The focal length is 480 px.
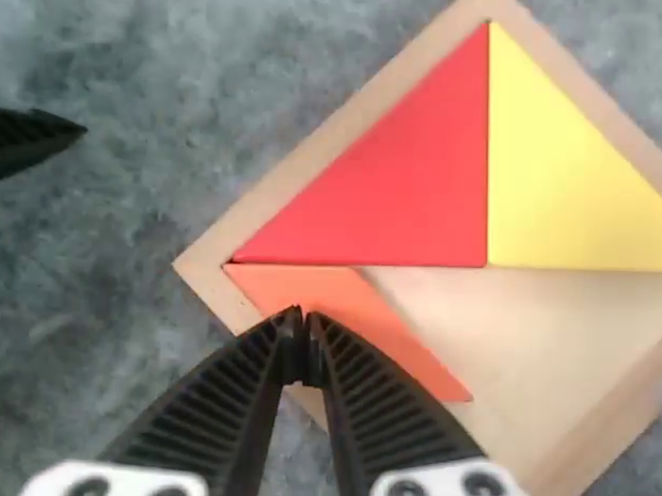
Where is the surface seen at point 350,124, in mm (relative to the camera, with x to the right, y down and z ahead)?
(5, -34, 132)

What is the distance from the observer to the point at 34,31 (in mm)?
141

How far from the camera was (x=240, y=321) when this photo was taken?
0.422 feet

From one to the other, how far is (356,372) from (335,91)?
0.08 meters

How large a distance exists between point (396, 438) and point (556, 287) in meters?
0.08

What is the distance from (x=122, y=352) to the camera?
0.448 ft

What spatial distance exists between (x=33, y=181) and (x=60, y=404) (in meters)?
0.06

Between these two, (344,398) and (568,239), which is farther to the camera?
(568,239)

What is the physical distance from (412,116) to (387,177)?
1.8cm

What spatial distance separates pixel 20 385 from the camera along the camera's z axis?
0.14m

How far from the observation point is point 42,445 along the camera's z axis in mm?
135

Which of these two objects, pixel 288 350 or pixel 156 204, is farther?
pixel 156 204

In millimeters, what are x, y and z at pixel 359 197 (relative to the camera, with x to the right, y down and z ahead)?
(8, -14, 130)

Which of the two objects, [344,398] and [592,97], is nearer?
[344,398]

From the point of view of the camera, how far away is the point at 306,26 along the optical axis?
14.4 centimetres

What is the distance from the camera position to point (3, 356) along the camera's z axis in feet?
0.44

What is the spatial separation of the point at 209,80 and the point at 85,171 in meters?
0.04

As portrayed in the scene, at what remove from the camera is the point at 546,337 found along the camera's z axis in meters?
0.14

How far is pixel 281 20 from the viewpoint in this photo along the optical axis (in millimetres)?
144

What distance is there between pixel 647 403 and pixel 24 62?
0.20m

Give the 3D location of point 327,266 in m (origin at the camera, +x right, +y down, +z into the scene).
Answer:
(-0.001, 0.005, 0.130)
